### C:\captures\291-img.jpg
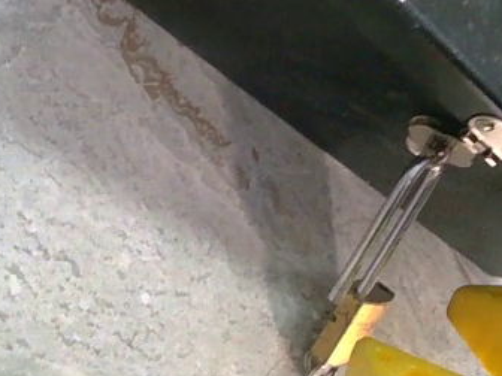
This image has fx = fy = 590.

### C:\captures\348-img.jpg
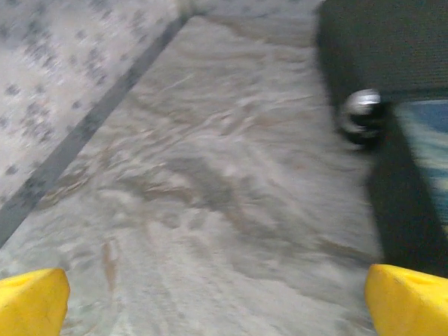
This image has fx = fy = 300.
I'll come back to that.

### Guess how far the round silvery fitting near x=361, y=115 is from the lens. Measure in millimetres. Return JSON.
{"estimate_mm": 249}

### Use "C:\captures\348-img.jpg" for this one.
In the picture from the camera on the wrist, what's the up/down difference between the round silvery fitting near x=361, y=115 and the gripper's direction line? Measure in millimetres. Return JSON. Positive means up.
{"up_mm": 8}

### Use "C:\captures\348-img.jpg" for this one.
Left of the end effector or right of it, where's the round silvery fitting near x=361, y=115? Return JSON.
{"estimate": "right"}

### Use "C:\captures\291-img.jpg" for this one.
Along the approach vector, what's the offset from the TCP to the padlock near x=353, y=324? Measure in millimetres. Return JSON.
{"estimate_mm": 76}

